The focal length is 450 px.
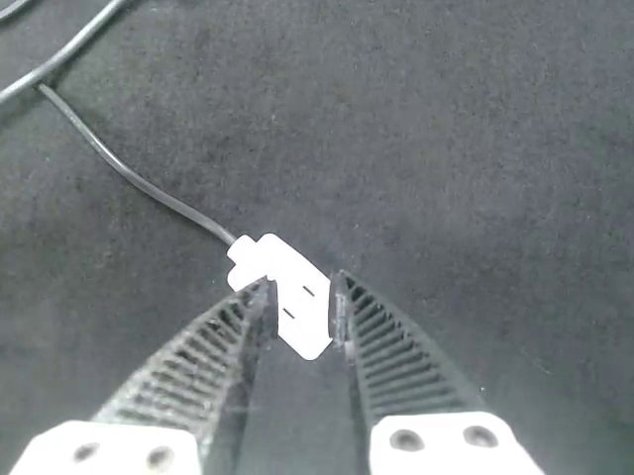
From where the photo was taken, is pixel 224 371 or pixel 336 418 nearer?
pixel 224 371

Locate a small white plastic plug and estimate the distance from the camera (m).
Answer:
(288,302), 0.175 m

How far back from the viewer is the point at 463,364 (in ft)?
0.633

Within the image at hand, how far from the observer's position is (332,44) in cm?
21.4

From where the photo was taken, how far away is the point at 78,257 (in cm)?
20.1

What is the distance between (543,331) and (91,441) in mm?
182

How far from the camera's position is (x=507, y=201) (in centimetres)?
20.2

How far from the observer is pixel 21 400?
19.3cm

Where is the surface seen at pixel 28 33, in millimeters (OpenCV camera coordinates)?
(-136, -95, 216)

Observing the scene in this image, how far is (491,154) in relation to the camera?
20.5cm

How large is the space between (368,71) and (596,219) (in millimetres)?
123

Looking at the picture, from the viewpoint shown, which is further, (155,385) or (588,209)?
(588,209)

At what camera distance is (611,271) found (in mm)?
198

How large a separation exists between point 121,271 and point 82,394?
5.4 centimetres

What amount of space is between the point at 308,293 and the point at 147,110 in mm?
115

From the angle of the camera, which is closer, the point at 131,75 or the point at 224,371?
the point at 224,371

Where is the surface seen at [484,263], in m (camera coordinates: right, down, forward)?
(0.076, 0.014, 0.199)

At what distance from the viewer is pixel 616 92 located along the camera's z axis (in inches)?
8.21
